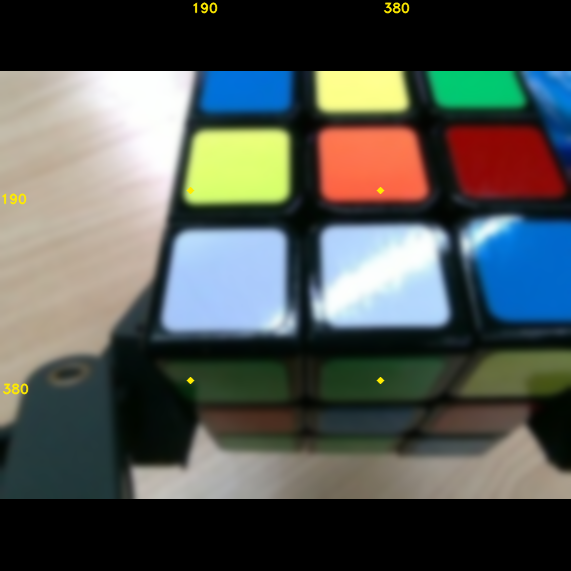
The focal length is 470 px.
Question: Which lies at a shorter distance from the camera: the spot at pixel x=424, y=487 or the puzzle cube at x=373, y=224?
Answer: puzzle cube at x=373, y=224

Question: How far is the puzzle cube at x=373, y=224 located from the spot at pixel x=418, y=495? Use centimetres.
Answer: 11.5

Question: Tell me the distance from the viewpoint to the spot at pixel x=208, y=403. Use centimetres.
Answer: 7.7

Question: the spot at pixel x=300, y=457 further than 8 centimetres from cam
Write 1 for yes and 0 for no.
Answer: 1

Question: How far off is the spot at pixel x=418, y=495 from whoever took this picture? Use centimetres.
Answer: 14.8

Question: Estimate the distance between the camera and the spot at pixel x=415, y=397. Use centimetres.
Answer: 7.3

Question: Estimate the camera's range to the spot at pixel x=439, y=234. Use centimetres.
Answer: 6.7

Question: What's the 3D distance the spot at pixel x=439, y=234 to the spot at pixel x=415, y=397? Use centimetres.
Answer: 2.6

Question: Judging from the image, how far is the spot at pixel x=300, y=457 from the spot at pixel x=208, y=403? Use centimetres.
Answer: 9.2

